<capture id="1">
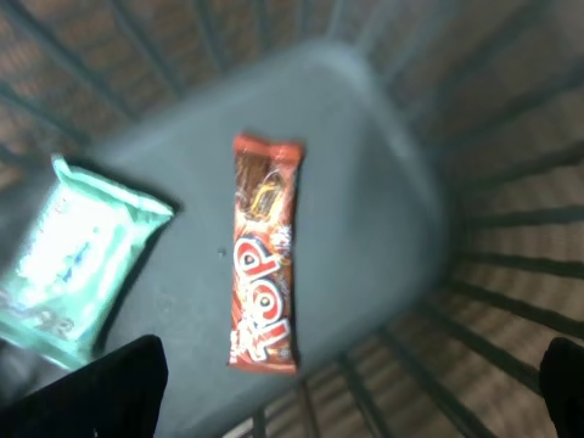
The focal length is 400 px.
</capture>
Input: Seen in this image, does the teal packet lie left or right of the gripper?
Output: left
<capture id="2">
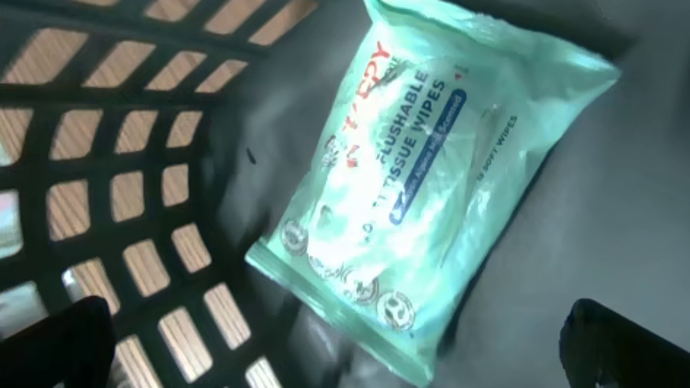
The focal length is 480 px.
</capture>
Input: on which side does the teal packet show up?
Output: right
